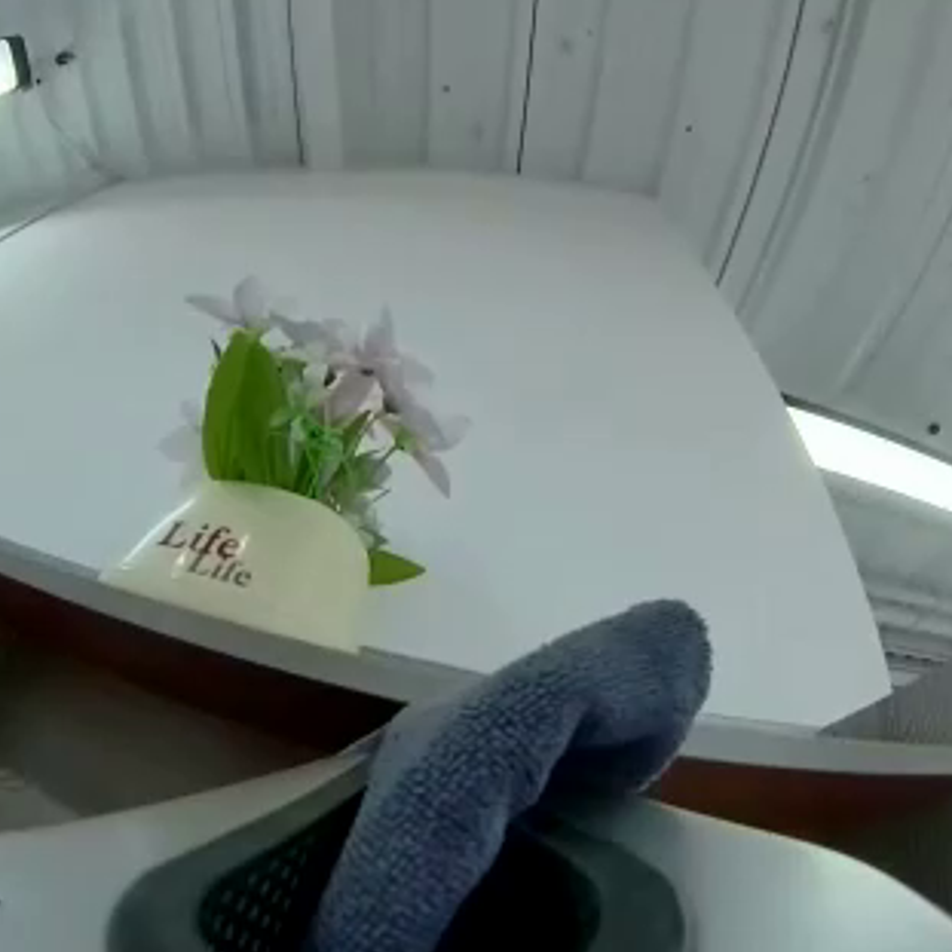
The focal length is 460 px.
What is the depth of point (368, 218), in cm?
82.7
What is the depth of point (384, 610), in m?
0.297
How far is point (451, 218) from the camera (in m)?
0.836
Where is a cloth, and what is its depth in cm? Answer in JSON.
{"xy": [589, 714], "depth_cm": 7.4}
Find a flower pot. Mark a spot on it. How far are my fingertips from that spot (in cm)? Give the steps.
Where the fingertips would meet: pixel (391, 754), depth ≈ 10.7 cm
Flower pot: pixel (249, 555), depth ≈ 17.9 cm
Forward = object depth - fingertip depth = 17.9 - 10.7 = 7.2 cm
Right of the fingertips ≈ -6.1 cm
Down from the fingertips ≈ -4.5 cm
Total distance = √(forward² + right² + down²) = √(7.2² + (-6.1)² + (-4.5)²) = 10.5 cm
